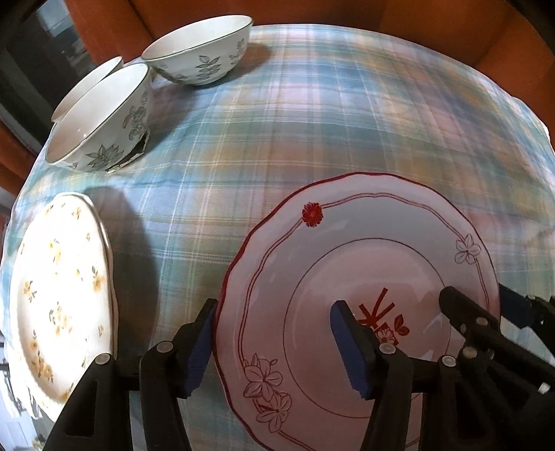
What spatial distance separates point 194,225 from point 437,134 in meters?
0.243

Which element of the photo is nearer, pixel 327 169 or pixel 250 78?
pixel 327 169

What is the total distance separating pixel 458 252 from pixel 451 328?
0.161 ft

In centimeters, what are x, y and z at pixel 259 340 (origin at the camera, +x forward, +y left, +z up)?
(9.9, 0.9, -5.5)

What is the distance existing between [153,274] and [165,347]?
0.283 ft

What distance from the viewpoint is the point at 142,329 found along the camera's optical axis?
12.4 centimetres

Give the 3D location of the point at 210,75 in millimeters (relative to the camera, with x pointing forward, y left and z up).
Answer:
(189, 68, 157)

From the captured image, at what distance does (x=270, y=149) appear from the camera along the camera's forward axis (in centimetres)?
17.2

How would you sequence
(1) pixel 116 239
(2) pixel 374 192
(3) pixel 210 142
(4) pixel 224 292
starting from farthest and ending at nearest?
(3) pixel 210 142
(1) pixel 116 239
(2) pixel 374 192
(4) pixel 224 292

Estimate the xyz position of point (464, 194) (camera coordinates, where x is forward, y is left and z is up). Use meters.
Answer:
(0.148, -0.166, 0.032)

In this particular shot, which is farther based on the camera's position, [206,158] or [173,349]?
[206,158]

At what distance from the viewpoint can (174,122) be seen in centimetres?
19.7

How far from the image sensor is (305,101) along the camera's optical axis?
0.193m

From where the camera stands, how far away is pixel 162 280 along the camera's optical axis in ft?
0.450

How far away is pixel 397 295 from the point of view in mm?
118

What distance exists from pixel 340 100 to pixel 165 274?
216mm

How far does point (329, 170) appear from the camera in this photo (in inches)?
6.34

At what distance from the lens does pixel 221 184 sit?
0.162m

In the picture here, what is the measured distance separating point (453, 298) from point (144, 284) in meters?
0.204

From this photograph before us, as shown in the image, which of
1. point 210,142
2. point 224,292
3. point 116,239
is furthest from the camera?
point 210,142

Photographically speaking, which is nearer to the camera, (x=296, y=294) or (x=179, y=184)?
(x=296, y=294)

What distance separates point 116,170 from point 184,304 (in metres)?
0.157

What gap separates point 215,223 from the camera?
0.151 m
